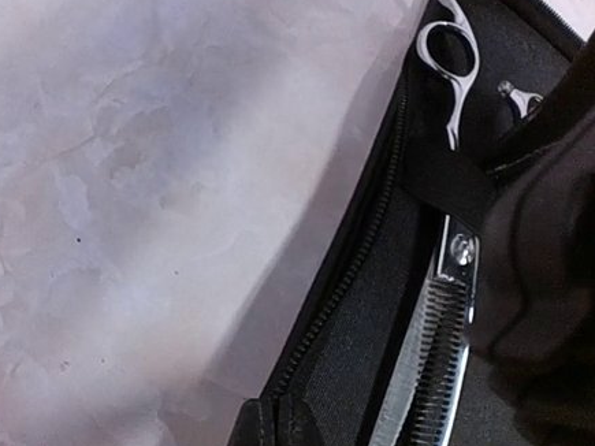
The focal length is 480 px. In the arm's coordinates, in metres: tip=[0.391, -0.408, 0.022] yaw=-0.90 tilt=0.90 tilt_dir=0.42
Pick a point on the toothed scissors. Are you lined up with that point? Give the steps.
Toothed scissors: at (430, 357)
Where the gripper would land, going straight down: (258, 415)
Offset right in the picture ≈ 0.044 m
Offset up in the picture ≈ 0.012 m
Picture right, in the arm's axes = (cos(yaw), sin(yaw)) = (cos(-0.90), sin(-0.90)) = (0.622, -0.783)
Picture up, in the arm's axes = (-sin(yaw), cos(yaw)) = (0.783, 0.622)
Move = offset right × picture right + offset up × picture up = 0.044 × (0.622, -0.783) + 0.012 × (0.783, 0.622) = (0.037, -0.027) m
New position = tip + move = (0.391, -0.408) + (0.037, -0.027) = (0.428, -0.435) m
Length of the move = √(0.037² + (-0.027)²) = 0.046 m
Lined up (within 0.02 m)? 0.046 ≥ 0.02, so no
